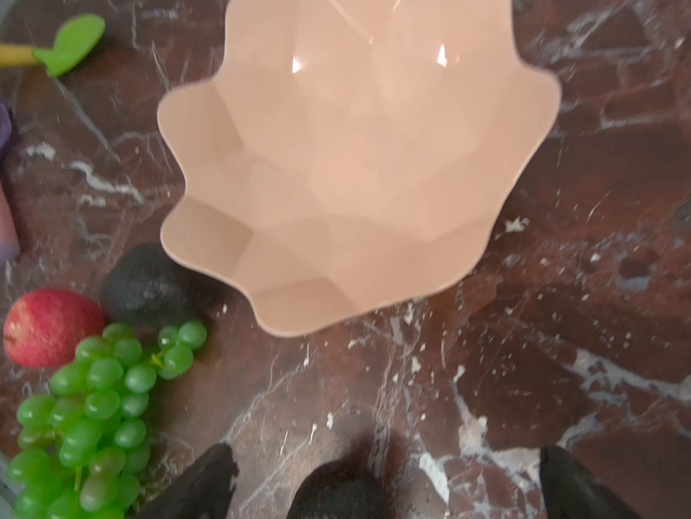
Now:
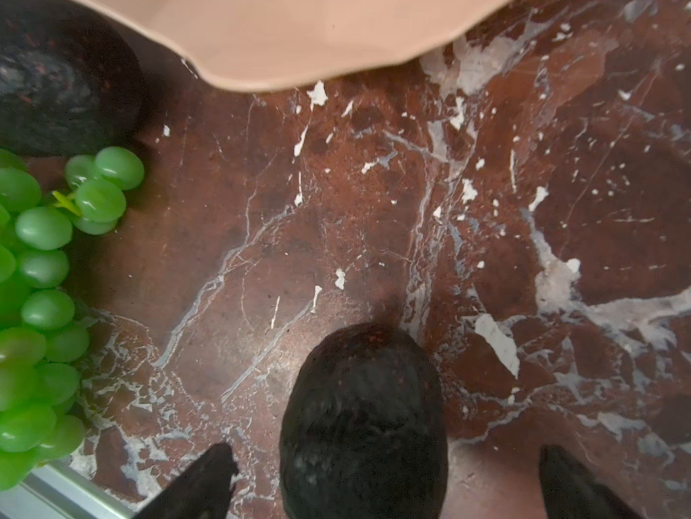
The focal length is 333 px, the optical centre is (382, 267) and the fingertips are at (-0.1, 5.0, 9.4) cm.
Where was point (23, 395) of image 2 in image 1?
[109, 499]
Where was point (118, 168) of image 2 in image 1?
[192, 335]
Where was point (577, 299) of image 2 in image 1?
[485, 447]
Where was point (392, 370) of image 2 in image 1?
[351, 498]
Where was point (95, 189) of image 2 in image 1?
[177, 352]
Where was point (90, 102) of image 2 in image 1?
[186, 305]
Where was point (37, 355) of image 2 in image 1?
[119, 468]
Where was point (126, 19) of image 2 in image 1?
[219, 277]
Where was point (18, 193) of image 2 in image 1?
[130, 356]
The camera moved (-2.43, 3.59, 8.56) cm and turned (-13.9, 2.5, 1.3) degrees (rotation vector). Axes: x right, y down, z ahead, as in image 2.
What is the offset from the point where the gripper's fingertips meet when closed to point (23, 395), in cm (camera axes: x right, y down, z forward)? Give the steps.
In image 1: (109, 499)
Lens distortion: small
Corrected for the turn = (109, 499) rotated by (13.9, -2.5, -1.3) degrees = (125, 405)
Parallax in x = 125 - 23 = 102 px
Pixels from centre = 125 - 382 = -257 px
Depth = (focal length × move right - pixels from centre × move ahead) / parallax = (333 × (-2.43) - (-257) × 8.56) / 102 = (-809.19 - (-2199.92)) / 102 = 1390.73 / 102 = 13.6 cm
Right of the camera ≈ -14.7 cm
Down from the camera ≈ 4.9 cm
From the fingertips = (right, down, depth) - fingertips = (-14.7, 4.9, 13.6) - (-0.1, 5.0, 9.4) = (-14.6, -0.1, 4.2) cm
Is that point where the fingertips would close? no
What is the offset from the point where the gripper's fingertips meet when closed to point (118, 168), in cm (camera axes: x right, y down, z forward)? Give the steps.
In image 1: (192, 335)
Lens distortion: small, but non-square pixels can throw off triangulation
Depth ≈ 16.0 cm
Right of the camera ≈ -12.6 cm
Down from the camera ≈ -4.5 cm
From the fingertips = (right, down, depth) - fingertips = (-12.6, -4.5, 16.0) - (-0.1, 5.0, 9.4) = (-12.5, -9.5, 6.6) cm
Is that point where the fingertips would close? no
